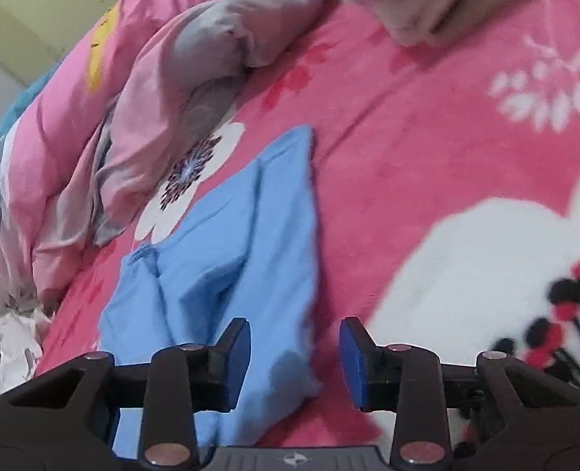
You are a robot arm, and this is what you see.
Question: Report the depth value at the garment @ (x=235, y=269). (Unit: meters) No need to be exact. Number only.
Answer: 0.29

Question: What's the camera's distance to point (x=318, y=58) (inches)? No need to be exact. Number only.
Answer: 20

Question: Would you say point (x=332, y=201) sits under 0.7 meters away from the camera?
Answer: yes

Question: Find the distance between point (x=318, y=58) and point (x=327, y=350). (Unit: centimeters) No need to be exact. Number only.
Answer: 41

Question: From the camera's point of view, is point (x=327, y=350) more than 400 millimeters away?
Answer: no

